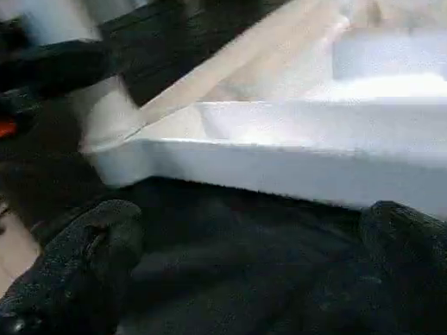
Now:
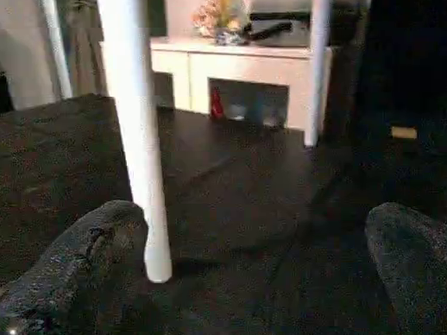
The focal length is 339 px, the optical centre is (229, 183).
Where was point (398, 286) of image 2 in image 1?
on the gripper
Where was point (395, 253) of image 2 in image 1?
on the gripper
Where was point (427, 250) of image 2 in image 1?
on the gripper
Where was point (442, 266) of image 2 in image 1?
on the gripper
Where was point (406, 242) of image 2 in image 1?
on the gripper
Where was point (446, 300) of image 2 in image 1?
on the gripper
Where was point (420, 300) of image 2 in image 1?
on the gripper
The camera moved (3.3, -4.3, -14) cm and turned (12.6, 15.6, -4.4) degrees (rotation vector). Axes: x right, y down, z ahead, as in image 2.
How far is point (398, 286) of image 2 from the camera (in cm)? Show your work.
Match in image 1: it moves with the camera, so can't triangulate
Depth ≈ 8.3 cm
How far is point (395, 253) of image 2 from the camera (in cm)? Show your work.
Match in image 1: it moves with the camera, so can't triangulate
Depth ≈ 8.4 cm
